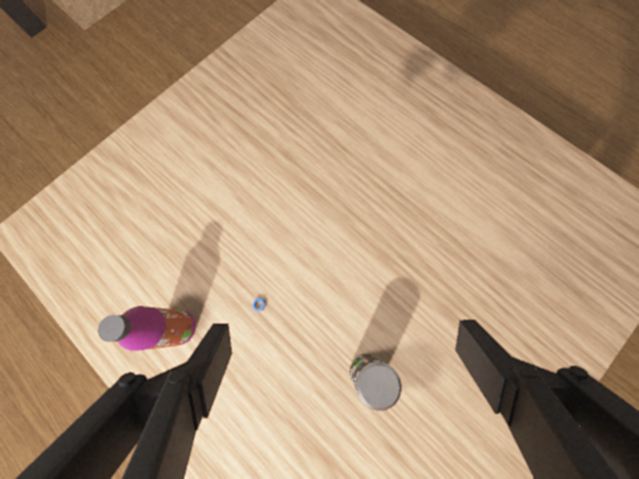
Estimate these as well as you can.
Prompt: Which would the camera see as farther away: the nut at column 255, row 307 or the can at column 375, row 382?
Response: The nut, I'd say.

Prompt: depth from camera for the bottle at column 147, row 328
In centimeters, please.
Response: Somewhere near 39.4 cm.

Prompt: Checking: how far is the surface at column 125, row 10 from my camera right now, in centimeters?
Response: Somewhere near 167.5 cm.

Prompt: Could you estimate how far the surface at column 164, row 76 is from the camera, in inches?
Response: I'd estimate 61.2 in.

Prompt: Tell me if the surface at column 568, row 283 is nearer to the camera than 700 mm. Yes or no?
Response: Yes.

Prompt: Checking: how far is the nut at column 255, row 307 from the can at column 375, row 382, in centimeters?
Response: 23.1 cm

